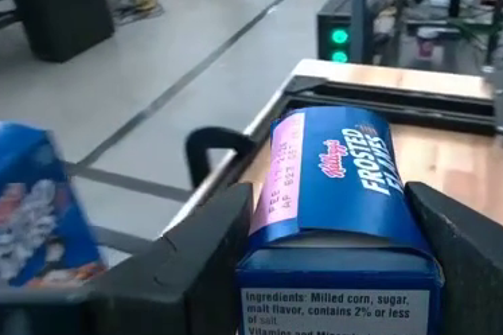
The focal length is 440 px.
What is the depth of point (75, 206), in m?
0.19
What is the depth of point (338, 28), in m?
2.18
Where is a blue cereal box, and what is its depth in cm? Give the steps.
Position in the image: (340, 279)
Edges: (250, 236), (422, 236)
Span in the image = 422 - 250 = 172 px
Physical span ≈ 3.4 cm
Distance from the camera = focal length * physical span / span in the image = 440 * 3.4 / 172 = 8.7 cm
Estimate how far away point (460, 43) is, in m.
2.65
